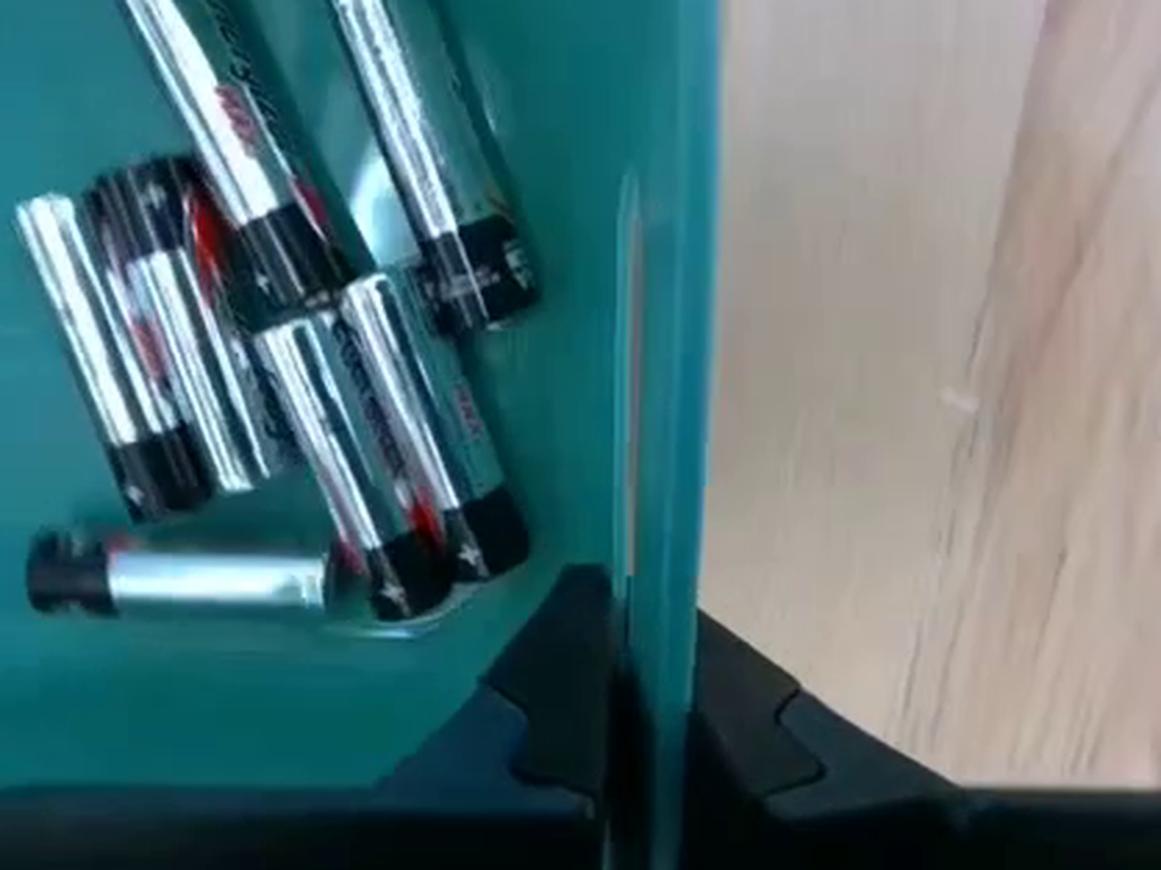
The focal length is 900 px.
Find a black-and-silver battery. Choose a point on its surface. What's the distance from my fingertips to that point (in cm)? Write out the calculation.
Where the fingertips would meet: at (619, 619), depth: about 11.0 cm
Black-and-silver battery: at (381, 9), depth: about 11.6 cm
Ahead = object depth - fingertip depth = 11.6 - 11.0 = 0.6 cm
Right of the fingertips: about -3.0 cm
Down from the fingertips: about -7.8 cm
Total distance = sqrt(ahead^2 + right^2 + down^2) = sqrt(0.6^2 + (-3.0)^2 + (-7.8)^2) = 8.4 cm
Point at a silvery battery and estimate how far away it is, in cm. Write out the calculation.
Pixel: (406, 354)
Opposite edges: (377, 277), (497, 573)
Size in the image = sqrt((497 - 377)^2 + (573 - 277)^2) = 319 px
Physical size: about 4.5 cm
Depth = focal length * physical size / size in the image = 900 * 4.5 / 319 = 12.7 cm
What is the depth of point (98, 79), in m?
0.125
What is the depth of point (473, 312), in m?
0.124
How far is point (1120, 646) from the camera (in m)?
0.144
